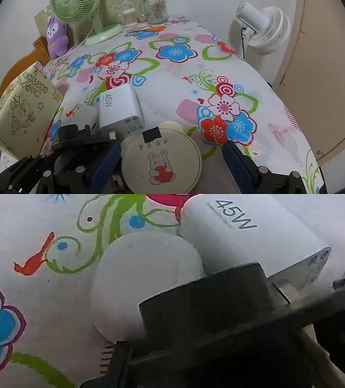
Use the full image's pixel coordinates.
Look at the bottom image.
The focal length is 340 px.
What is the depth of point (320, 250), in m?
0.13
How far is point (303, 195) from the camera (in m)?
0.20
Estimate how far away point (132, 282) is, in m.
0.13
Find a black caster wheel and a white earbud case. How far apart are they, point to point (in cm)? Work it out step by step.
Black caster wheel: at (207, 321), depth: about 9.2 cm
White earbud case: at (146, 277), depth: about 13.1 cm
Difference in the image plane: about 2.2 cm
Depth difference = 13.1 - 9.2 = 3.9 cm
Distance = sqrt(difference in the image plane^2 + depth difference^2) = sqrt(2.2^2 + 3.9^2) = 4.5 cm
